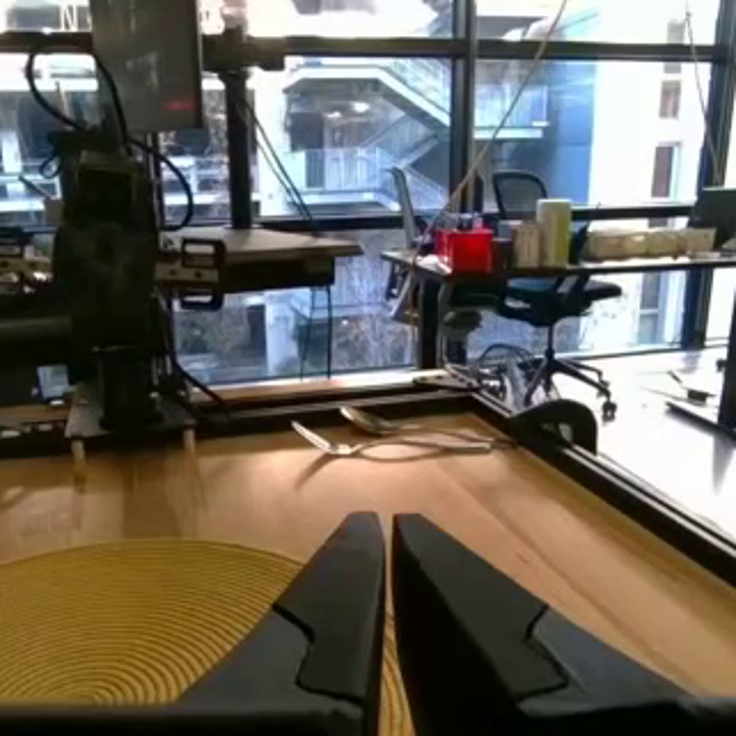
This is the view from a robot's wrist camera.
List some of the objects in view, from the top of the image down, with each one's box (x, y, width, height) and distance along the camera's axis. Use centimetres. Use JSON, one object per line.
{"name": "black monitor", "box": [89, 0, 113, 133], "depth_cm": 114.6}
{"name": "black office chair", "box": [385, 167, 115, 198], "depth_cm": 288.6}
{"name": "black office chair", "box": [493, 172, 128, 248], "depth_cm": 285.4}
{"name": "red container", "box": [449, 229, 44, 44], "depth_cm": 236.0}

